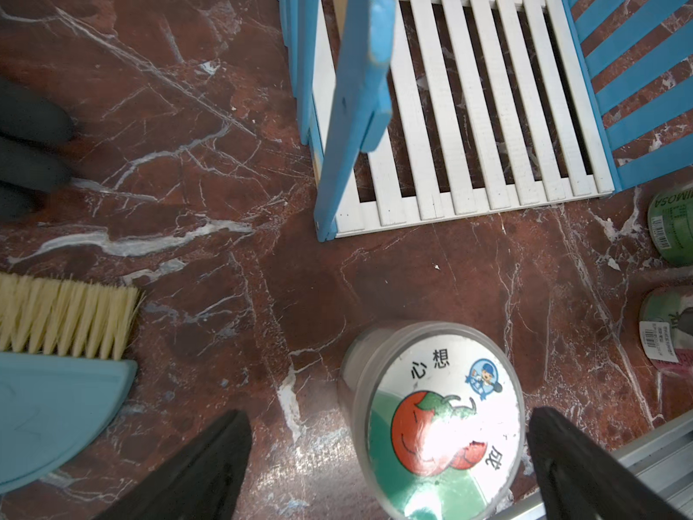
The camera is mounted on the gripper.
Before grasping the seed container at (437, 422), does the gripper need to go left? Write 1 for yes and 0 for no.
0
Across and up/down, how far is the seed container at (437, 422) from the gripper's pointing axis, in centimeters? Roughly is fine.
right 2 centimeters, then down 3 centimeters
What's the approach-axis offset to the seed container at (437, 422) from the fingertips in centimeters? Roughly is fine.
2 centimeters
